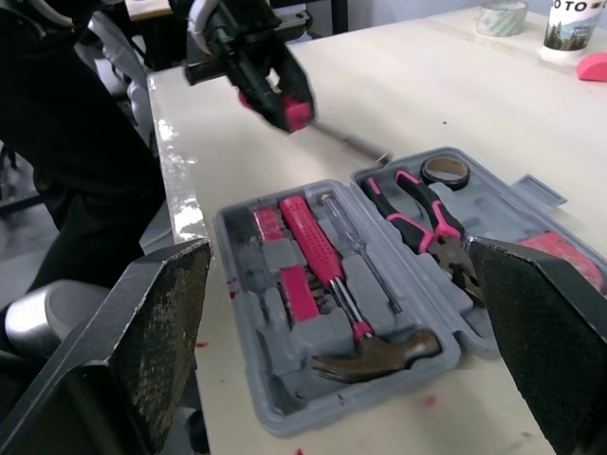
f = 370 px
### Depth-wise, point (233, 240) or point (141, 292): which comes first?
Point (141, 292), I think.

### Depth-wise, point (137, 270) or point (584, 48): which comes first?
Point (137, 270), I think.

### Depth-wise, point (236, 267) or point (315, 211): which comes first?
Point (236, 267), I think.

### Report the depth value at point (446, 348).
Somewhere near 0.215 meters.

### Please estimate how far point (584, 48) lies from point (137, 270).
Approximately 0.712 meters.

